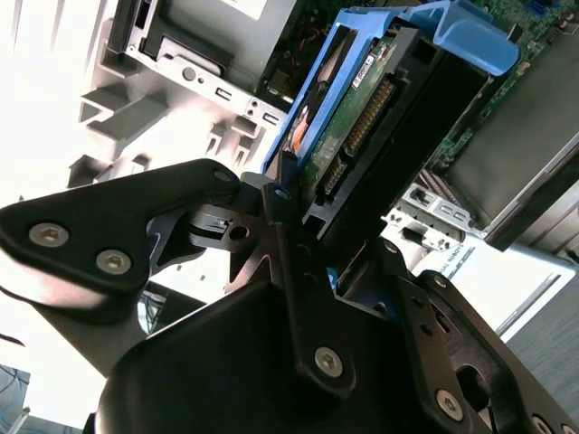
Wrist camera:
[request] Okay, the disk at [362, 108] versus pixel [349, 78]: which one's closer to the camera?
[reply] The disk at [362, 108], it seems.
